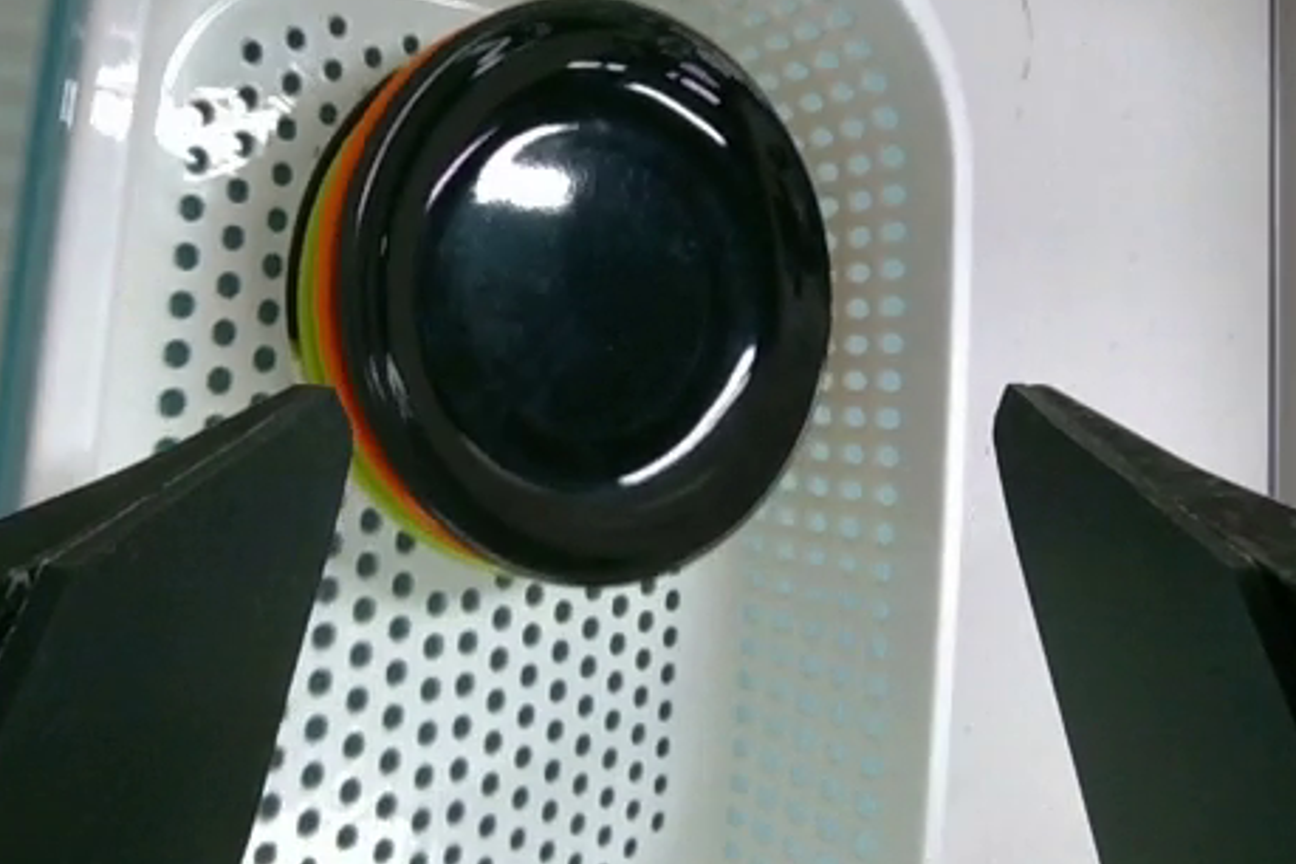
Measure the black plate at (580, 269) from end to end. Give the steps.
Real size ~ 15.0 cm
Edges: (549, 0), (619, 580)
Size in pixels = sqrt((619 - 549)**2 + (580 - 0)**2) = 584 px
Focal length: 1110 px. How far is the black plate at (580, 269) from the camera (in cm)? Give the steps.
Depth = focal length * real size / size in pixels = 1110 * 15.0 / 584 = 28.5 cm
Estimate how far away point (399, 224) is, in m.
0.256
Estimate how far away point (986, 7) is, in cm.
49.0
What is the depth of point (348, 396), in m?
0.254
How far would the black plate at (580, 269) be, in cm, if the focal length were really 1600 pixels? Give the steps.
Depth = focal length * real size / size in pixels = 1600 * 15.0 / 584 = 41.1 cm
